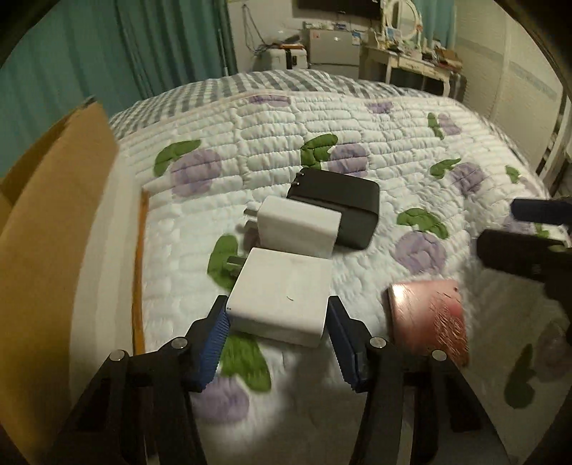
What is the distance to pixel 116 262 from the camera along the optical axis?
99mm

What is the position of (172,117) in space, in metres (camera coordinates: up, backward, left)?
(0.141, -0.194, 0.116)

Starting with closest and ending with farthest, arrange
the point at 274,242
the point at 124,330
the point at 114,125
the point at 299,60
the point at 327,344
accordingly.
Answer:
the point at 124,330 < the point at 327,344 < the point at 274,242 < the point at 114,125 < the point at 299,60

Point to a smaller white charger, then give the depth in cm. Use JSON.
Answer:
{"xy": [299, 226], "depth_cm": 13.5}

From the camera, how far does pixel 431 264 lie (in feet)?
0.458

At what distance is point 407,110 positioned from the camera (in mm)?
209

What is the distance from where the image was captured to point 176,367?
0.061m

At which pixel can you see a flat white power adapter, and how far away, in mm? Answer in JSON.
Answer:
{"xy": [282, 299], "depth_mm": 110}

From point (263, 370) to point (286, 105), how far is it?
226mm

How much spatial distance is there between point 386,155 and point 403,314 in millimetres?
167

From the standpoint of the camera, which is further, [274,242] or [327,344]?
[274,242]

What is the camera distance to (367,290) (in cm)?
13.6

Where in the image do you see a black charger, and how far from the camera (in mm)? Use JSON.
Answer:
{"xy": [340, 200], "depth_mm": 141}

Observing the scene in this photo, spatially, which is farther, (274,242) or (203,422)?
(274,242)

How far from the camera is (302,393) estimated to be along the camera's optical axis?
0.341 ft

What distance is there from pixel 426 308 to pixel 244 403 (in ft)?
0.422

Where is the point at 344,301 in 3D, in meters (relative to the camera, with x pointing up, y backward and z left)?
(-0.036, -0.132, -0.042)

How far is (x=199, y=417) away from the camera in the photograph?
3.72 inches

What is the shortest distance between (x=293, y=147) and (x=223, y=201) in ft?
0.261

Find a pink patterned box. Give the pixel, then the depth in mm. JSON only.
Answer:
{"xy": [431, 320], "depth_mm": 113}

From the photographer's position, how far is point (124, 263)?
0.358 feet

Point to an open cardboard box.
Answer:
[47, 222]
